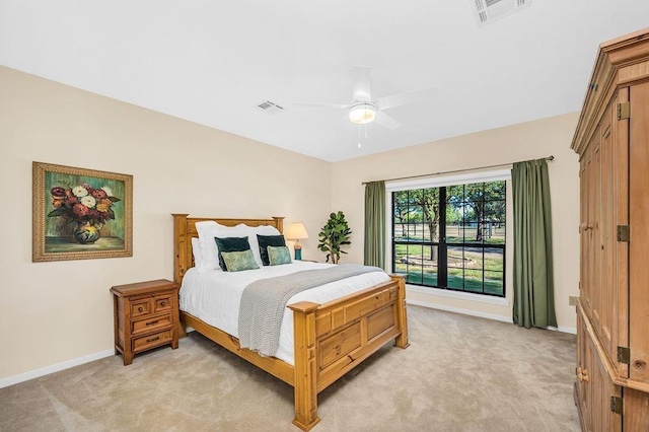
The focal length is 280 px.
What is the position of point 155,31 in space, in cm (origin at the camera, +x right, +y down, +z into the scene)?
(-122, -132, 204)

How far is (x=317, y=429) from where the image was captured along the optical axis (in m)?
1.88

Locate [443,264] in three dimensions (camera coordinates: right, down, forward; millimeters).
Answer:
(1957, 791, 4645)

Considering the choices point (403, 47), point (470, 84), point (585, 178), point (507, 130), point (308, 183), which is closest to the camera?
point (585, 178)

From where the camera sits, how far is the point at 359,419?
1969 millimetres

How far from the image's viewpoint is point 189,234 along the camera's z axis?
3578mm

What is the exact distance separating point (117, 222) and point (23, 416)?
1.70 metres

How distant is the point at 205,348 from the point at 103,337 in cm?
101

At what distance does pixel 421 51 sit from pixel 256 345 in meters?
2.67

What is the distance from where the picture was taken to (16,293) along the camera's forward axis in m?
2.46

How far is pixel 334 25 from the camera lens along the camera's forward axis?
196 cm

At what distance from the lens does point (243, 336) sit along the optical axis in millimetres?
2352

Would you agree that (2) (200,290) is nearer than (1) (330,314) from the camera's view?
No

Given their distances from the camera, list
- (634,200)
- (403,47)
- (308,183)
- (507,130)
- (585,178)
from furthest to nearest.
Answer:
(308,183)
(507,130)
(403,47)
(585,178)
(634,200)

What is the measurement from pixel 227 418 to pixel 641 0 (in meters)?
3.82

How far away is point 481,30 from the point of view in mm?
2039

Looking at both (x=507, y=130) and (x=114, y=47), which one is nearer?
(x=114, y=47)

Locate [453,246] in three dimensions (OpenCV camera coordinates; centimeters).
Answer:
(209, 50, 456)

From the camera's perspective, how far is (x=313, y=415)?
1940 mm

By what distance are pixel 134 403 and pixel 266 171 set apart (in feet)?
11.0

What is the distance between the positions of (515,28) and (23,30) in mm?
3527

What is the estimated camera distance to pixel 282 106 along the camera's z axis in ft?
10.8

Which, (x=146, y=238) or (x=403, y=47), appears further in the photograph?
(x=146, y=238)
